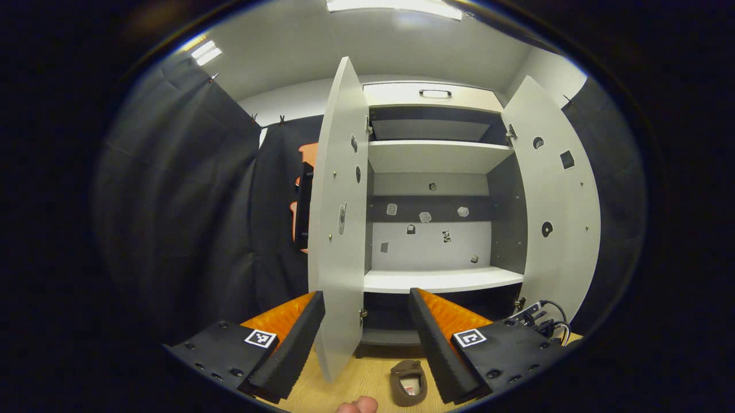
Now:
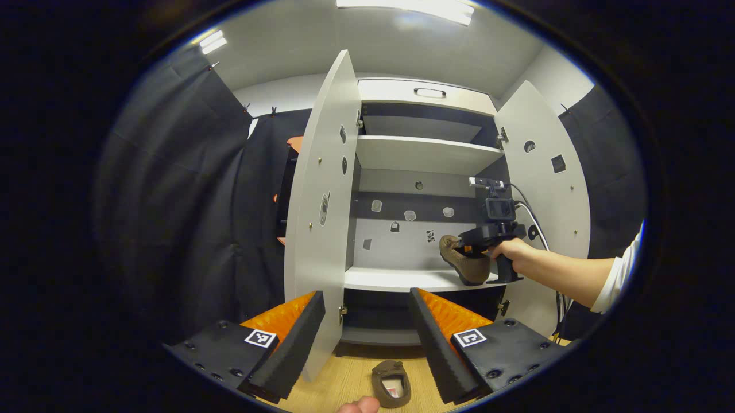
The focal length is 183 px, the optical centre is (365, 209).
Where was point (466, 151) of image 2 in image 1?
[476, 150]
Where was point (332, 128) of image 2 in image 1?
[343, 139]
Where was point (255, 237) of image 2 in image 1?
[274, 244]
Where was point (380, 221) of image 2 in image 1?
[396, 224]
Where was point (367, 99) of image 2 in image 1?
[374, 104]
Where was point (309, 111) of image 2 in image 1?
[318, 120]
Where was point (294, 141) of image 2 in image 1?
[305, 149]
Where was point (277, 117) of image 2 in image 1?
[285, 126]
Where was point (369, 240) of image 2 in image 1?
[386, 243]
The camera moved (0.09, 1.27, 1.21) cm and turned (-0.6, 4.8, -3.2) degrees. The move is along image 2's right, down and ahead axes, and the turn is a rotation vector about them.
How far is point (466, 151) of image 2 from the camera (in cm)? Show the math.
Same point in image 1: (476, 150)
Lens distortion: too large to triangulate
Depth by eye ≈ 49.8 cm
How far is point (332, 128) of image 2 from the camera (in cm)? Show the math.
Same point in image 1: (343, 139)
Lens distortion: too large to triangulate
Depth by eye ≈ 27.7 cm
